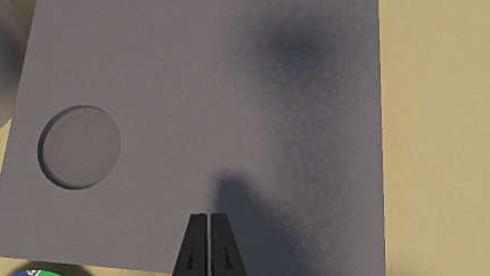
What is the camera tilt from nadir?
13°.

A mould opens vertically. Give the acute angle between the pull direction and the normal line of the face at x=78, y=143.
0°.

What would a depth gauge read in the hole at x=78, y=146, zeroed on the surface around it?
0.5 centimeters.

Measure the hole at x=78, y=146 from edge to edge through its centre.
3.6 centimeters.

